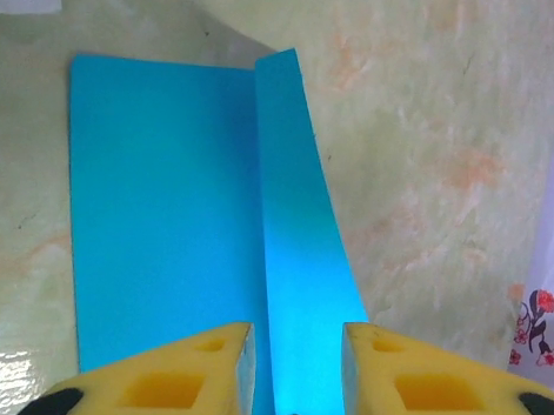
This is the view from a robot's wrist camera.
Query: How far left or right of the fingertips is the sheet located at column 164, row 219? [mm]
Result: That's 46 mm to the left.
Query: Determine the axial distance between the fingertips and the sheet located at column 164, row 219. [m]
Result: 0.059 m in the pointing direction.
